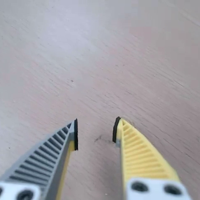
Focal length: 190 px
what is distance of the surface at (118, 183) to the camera Around 6.5 in.
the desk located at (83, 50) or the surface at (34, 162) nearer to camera the surface at (34, 162)
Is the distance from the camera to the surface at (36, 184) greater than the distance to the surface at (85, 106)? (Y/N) N
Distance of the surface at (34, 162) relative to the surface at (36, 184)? Best guess: 0.5 in.
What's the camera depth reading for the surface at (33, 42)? Close to 6.9 in.
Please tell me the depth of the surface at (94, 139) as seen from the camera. Estimated at 6.6 in.
